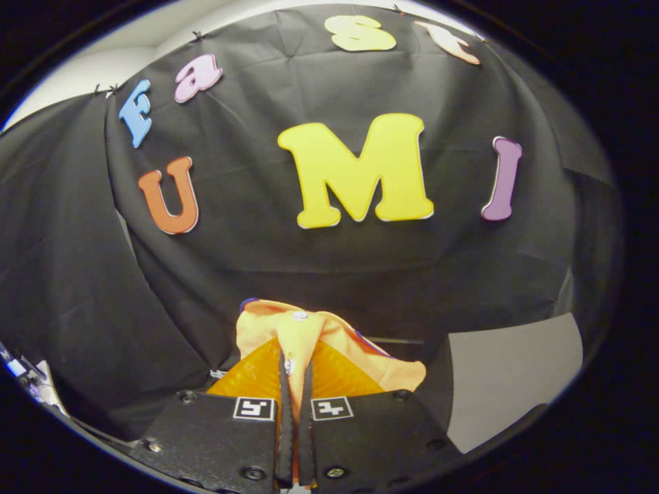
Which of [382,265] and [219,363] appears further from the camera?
[219,363]

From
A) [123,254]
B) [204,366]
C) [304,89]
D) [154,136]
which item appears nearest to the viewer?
[304,89]

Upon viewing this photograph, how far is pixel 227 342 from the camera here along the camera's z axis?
93.7 centimetres

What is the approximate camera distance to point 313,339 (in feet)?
0.419

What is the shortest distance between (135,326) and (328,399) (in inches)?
39.81

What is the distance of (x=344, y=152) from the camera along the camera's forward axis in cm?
48.1

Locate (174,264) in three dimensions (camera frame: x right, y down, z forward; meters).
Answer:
(-0.596, 0.078, 0.700)

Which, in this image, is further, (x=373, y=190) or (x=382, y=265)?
(x=382, y=265)

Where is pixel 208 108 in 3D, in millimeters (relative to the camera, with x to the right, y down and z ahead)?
(-322, -459, 432)

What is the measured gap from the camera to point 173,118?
0.445 metres

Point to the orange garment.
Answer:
[326, 343]

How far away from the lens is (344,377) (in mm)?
91

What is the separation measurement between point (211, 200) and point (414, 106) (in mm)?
645

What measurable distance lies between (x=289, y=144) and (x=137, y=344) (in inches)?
42.31

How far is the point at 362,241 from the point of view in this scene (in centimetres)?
59.6

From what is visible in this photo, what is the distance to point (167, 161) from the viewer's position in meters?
0.528

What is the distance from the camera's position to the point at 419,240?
0.577 metres

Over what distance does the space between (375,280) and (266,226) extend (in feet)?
1.202
